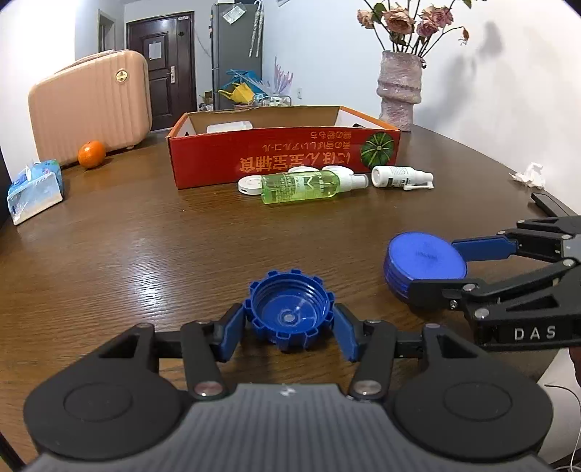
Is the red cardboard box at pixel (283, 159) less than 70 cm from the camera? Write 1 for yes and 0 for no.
1
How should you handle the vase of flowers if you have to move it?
Grip the vase firmly around its body, keep it upright and move it slowly so that it doesn't tip or damage the flowers.
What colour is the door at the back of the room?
The door is dark brown.
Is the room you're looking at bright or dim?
The room is brightly lit, with pale walls and a soft sheen on the tabletop.
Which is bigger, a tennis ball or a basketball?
A basketball is much bigger than a tennis ball.
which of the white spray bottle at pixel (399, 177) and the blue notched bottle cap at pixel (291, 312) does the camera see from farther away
the white spray bottle
